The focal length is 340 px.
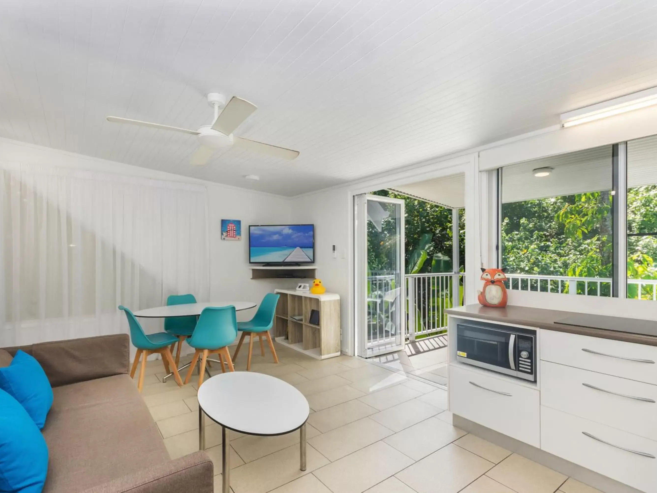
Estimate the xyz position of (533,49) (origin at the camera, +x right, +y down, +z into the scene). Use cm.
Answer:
(95, -92, 164)

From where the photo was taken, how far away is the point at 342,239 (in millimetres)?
4539

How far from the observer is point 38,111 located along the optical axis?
8.57ft

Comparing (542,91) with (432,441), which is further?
(432,441)

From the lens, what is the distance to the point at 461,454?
7.47ft

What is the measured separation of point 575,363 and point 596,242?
3.11 ft

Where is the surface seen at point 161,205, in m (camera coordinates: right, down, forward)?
(-2.10, -0.52, 4.23)

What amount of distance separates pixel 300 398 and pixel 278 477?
0.44 m

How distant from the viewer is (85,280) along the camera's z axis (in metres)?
3.75

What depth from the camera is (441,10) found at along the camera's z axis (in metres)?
1.40

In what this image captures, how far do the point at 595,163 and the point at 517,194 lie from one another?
21.8 inches

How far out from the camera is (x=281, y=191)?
515cm

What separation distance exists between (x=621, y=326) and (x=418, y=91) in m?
1.77

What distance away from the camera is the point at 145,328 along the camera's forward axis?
408 centimetres

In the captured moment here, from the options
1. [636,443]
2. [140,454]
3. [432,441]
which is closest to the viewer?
[140,454]

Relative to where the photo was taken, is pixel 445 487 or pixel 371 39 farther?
pixel 445 487

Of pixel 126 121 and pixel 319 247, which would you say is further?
pixel 319 247

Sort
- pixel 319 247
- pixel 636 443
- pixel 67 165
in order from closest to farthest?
pixel 636 443 < pixel 67 165 < pixel 319 247

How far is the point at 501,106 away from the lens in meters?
2.24

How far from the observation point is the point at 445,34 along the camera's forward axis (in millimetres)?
1542

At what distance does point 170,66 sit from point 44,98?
49.6 inches

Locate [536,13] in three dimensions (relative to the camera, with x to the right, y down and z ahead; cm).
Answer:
(83, -93, 140)

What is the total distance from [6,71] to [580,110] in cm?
359
